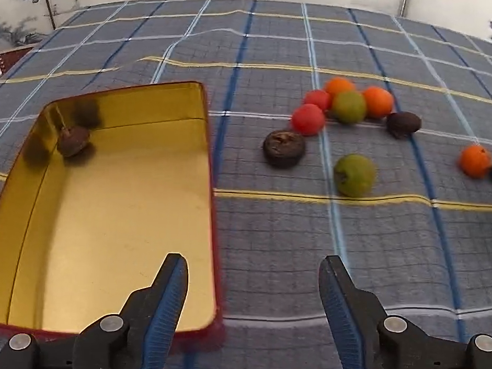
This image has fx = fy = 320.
Does the orange at pixel (379, 101) appear to the left or to the right of the wrinkled dark-brown round fruit at pixel (283, 148) in the frame?
Right.
width of the wrinkled dark-brown round fruit at pixel (283, 148) more than 9 cm? (Y/N)
N.
